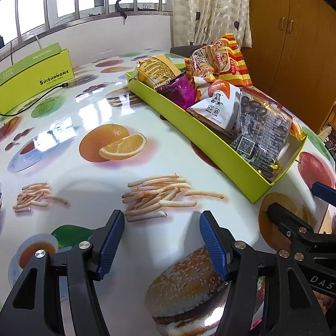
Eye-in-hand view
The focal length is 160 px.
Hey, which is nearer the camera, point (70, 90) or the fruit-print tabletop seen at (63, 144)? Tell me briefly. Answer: The fruit-print tabletop seen at (63, 144), I think.
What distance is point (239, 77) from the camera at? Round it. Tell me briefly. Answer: The depth is 17 centimeters.
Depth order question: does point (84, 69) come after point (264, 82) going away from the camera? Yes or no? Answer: no
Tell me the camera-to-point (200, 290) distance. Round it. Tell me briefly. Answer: Close to 9 centimeters.
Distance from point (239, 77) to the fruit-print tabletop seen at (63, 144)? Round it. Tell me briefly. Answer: I get 24 centimeters.
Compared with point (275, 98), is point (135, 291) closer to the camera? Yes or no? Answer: yes
